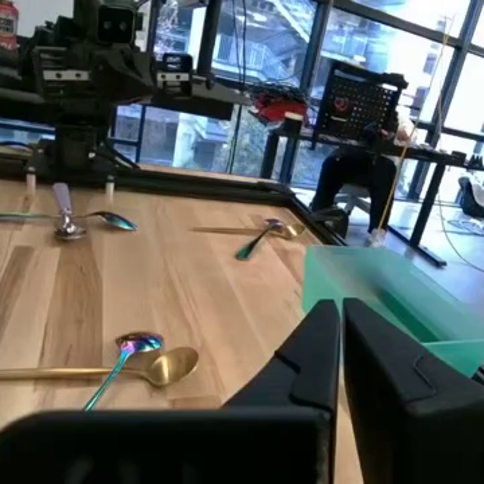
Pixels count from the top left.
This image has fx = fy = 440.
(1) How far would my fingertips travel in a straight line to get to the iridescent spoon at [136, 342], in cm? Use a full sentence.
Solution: From the end effector fingertips to the iridescent spoon at [136, 342] it is 28.5 cm.
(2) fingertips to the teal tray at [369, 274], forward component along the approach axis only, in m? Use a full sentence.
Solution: Ignoring sideways offset, the teal tray at [369, 274] is ahead of the fingertips along the gripper's axis by 0.382 m.
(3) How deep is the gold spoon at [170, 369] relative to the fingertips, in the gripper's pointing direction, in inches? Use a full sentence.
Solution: Measured along the approach axis, the fingertips are short of the gold spoon at [170, 369] by 7.4 in.
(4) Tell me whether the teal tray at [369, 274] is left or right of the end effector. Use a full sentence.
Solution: The lateral correction needed for the teal tray at [369, 274] is to the right.
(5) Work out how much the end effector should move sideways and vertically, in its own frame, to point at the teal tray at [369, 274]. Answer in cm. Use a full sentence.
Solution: In the gripper frame, pointing the fingers straight at the teal tray at [369, 274] calls for a shift of 7.4 cm right and 16.6 cm down.
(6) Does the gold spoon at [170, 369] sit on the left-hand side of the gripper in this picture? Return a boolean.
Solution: True
